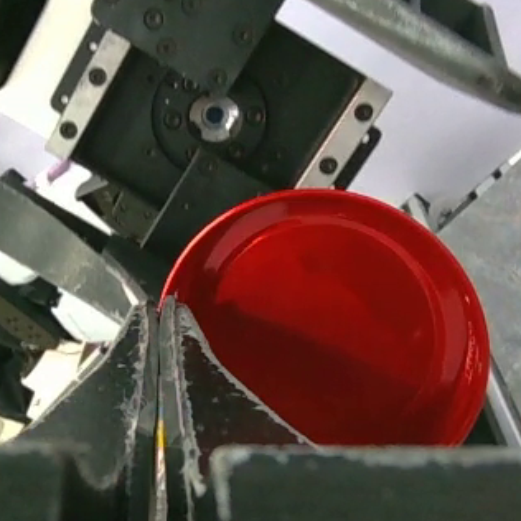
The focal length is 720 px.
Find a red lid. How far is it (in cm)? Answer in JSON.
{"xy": [325, 289], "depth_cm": 14.7}
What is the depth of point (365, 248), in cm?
14.5
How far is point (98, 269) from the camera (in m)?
0.208
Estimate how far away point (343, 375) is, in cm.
14.7
